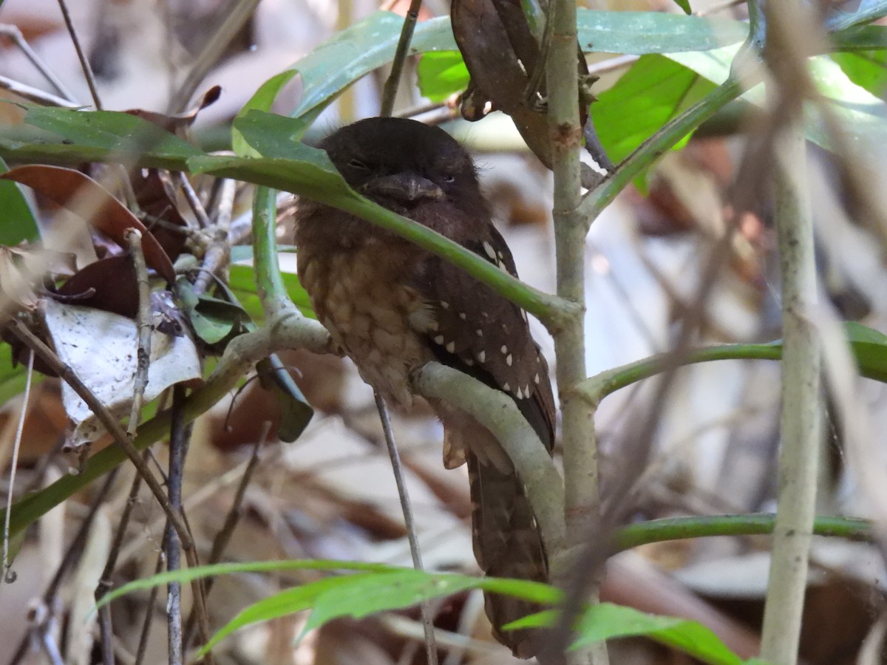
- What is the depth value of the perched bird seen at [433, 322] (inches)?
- 22.3in
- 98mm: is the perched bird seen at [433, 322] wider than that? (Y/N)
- N
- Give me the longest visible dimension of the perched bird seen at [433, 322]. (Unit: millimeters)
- 225mm
